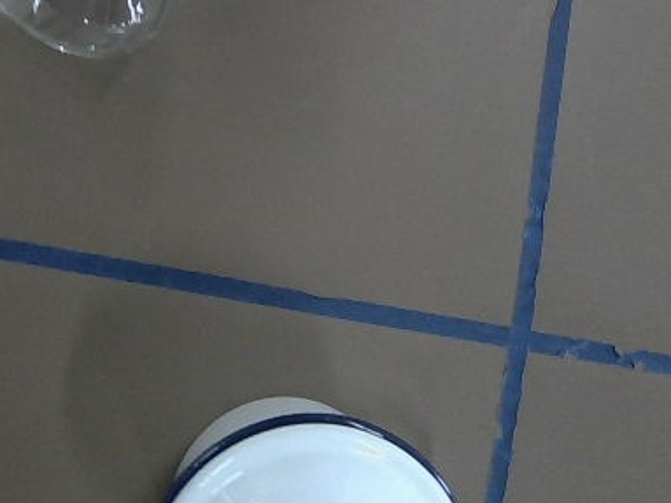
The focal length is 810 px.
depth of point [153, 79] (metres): 0.35
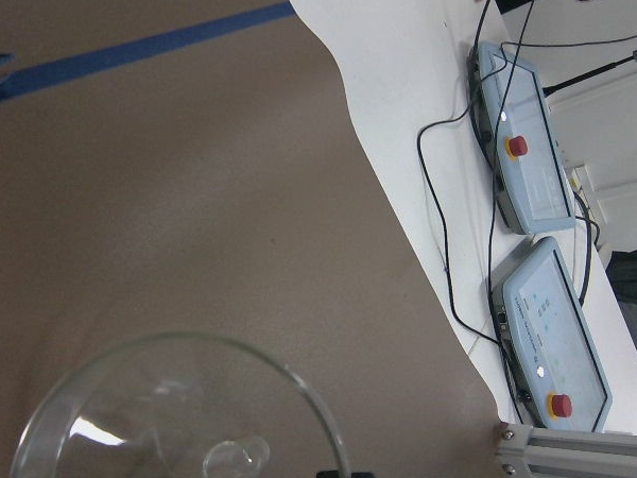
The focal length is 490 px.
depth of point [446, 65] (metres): 0.70
